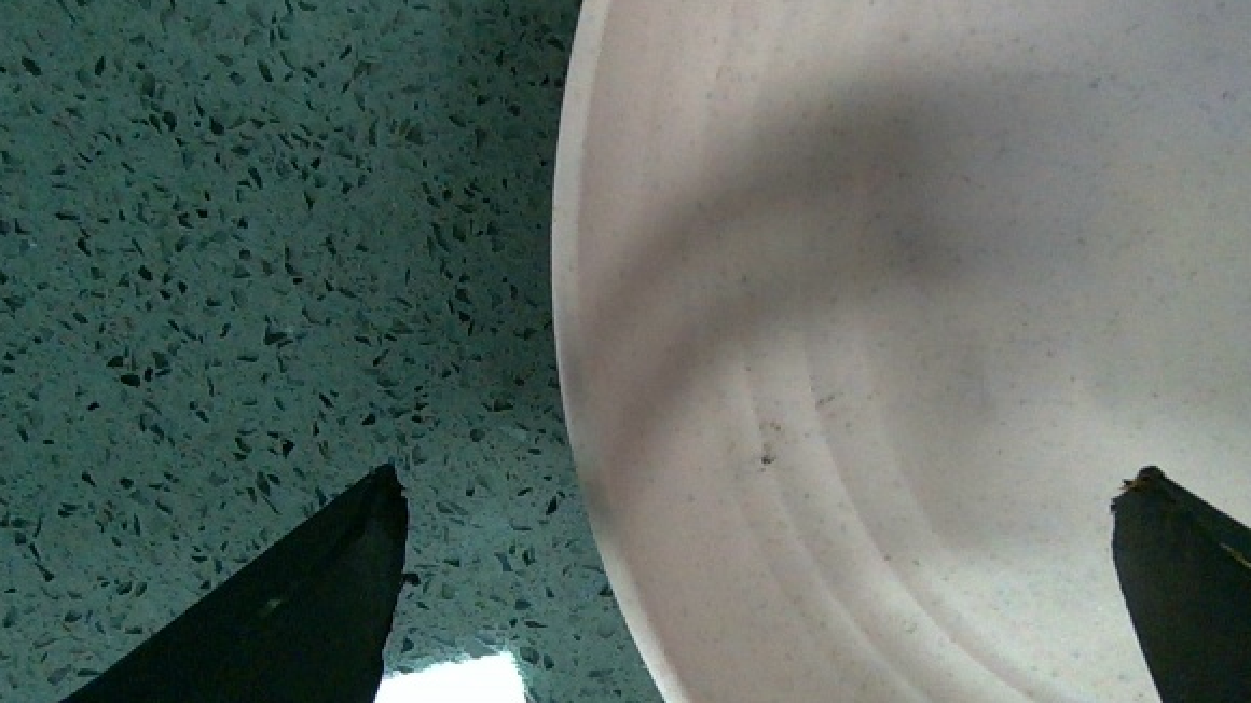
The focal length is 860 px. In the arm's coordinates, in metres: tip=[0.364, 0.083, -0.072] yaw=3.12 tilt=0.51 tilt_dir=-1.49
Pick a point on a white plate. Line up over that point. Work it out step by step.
White plate: at (967, 160)
Where the gripper would land: (751, 474)
Gap right in the image ≈ 0.029 m
Gap up in the image ≈ 0.045 m
Image right, in the arm's axes = (cos(yaw), sin(yaw)) = (cos(3.12), sin(3.12)) = (-1.000, 0.022)
Image up, in the arm's axes = (-sin(yaw), cos(yaw)) = (-0.022, -1.000)
Move = gap right × image right + gap up × image up = 0.029 × (-1.000, 0.022) + 0.045 × (-0.022, -1.000) = (-0.030, -0.044) m
New position = tip + move = (0.364, 0.083) + (-0.030, -0.044) = (0.334, 0.039) m
Distance to move = √((-0.030)² + (-0.044)²) = 0.053 m
Lined up to begin with (within 0.02 m)? 0.053 ≥ 0.02, so no
